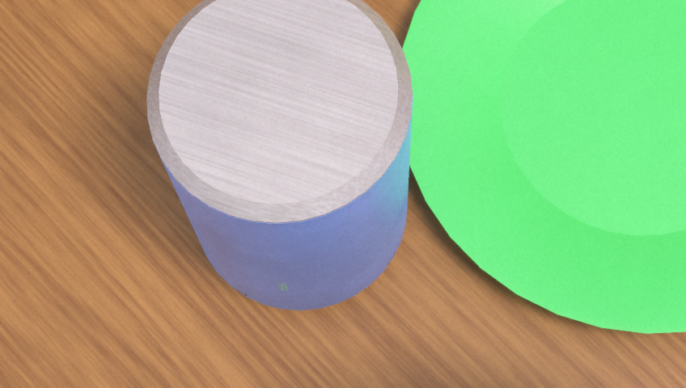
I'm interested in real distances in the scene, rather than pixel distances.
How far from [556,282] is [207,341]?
12.0 centimetres

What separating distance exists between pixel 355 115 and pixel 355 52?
1.9cm

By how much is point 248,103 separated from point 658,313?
0.536 ft

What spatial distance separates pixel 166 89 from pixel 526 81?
0.527ft

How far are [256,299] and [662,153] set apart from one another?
15.1 cm

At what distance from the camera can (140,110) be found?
486 millimetres

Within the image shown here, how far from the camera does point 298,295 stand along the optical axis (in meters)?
0.436

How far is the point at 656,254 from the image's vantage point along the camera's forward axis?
455mm

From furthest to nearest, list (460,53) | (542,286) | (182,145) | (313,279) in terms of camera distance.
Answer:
(460,53)
(542,286)
(313,279)
(182,145)

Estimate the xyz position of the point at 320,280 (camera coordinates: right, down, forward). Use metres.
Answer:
(-0.007, 0.027, 0.421)

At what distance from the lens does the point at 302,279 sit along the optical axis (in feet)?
1.367

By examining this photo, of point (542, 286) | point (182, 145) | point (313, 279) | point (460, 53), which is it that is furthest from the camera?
point (460, 53)

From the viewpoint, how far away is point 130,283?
1.526ft

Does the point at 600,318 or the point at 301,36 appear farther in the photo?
the point at 600,318

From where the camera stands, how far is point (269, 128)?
1.194 feet

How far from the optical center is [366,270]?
0.437 metres

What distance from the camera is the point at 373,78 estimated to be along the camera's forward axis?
0.368 m

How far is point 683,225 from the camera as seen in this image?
0.462 metres

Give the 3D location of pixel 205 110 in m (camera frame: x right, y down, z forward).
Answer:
(-0.038, -0.023, 0.366)

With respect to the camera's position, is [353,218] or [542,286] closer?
[353,218]

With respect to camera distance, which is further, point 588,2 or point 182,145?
point 588,2

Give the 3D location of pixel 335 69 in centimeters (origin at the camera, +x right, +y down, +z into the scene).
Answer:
(-0.2, -3.4, 36.9)

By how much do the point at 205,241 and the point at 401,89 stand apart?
0.090 meters
